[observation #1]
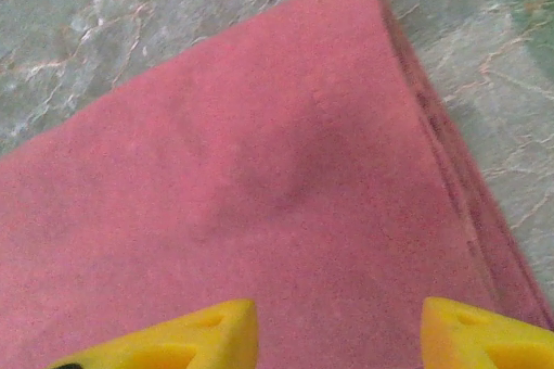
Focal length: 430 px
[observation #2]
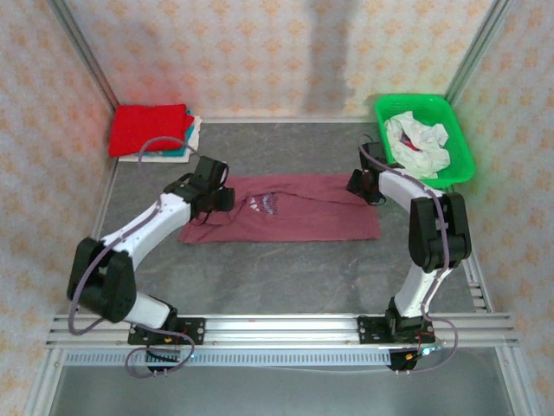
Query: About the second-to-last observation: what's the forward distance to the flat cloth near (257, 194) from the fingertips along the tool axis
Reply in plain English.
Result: Something like 3.8 centimetres.
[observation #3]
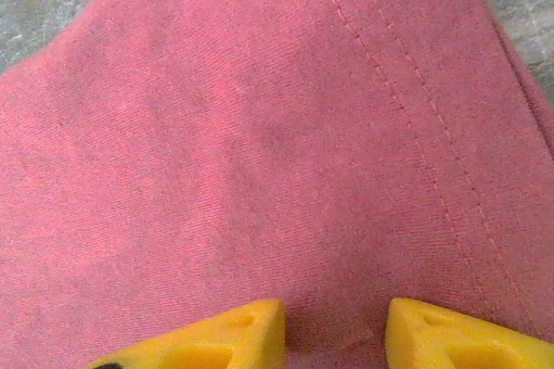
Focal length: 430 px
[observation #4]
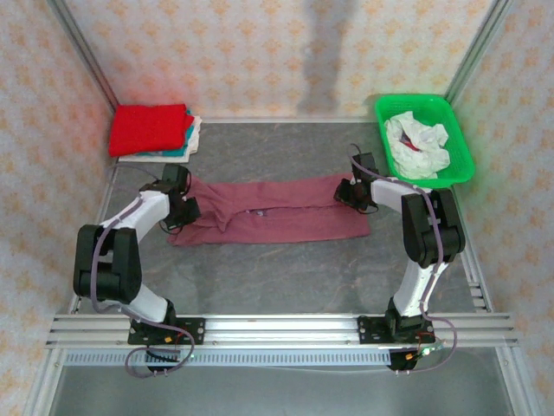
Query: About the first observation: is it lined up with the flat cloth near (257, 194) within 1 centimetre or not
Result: Nope.
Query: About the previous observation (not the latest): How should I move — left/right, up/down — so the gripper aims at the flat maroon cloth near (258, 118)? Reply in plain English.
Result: 1.8 centimetres to the left and 3.9 centimetres up to line up with the flat maroon cloth near (258, 118).
